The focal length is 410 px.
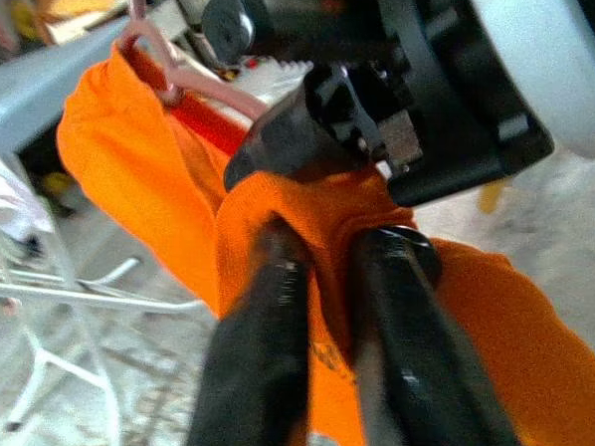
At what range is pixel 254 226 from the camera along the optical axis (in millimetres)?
95

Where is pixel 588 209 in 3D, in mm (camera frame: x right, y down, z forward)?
(655, -30, 889)

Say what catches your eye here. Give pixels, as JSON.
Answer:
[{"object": "orange garment", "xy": [157, 199]}]

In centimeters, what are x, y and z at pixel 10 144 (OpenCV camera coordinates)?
(-38.3, -10.4, 53.4)

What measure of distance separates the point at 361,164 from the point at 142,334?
1.057 m

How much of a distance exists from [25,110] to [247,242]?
60.7 centimetres

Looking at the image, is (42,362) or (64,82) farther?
(42,362)

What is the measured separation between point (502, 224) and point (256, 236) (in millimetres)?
965

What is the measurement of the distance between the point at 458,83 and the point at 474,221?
940 millimetres

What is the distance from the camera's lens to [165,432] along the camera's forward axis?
87.9 cm

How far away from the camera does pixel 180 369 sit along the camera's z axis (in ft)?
3.106

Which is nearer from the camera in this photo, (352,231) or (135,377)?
(352,231)

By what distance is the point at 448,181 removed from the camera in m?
0.101

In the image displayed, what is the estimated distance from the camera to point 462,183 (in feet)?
0.326

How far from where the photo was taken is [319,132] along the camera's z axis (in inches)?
4.51

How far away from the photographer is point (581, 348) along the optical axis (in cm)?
10.5

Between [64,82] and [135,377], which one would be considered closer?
[64,82]

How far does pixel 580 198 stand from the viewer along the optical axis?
0.904 m
